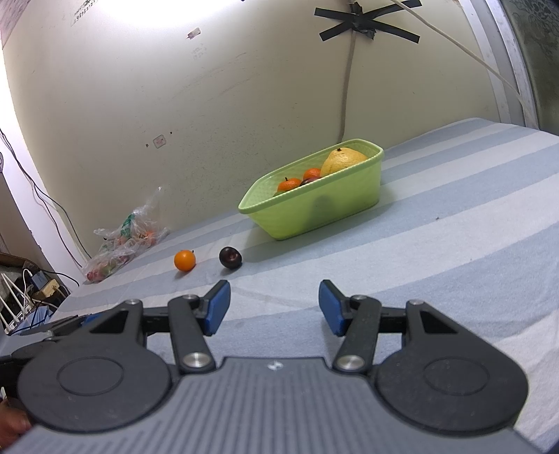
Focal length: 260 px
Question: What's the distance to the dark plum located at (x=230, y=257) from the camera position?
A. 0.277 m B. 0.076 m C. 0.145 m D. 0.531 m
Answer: A. 0.277 m

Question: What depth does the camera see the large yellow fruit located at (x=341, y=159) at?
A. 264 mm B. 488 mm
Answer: A. 264 mm

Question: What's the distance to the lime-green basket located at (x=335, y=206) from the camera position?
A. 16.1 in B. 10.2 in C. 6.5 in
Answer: B. 10.2 in

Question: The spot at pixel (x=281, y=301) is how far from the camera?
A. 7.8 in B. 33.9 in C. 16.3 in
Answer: A. 7.8 in

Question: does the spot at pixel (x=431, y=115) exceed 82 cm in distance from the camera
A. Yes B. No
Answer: B. No

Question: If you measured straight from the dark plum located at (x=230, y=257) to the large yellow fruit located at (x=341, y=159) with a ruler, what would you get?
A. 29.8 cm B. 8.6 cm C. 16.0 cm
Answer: C. 16.0 cm

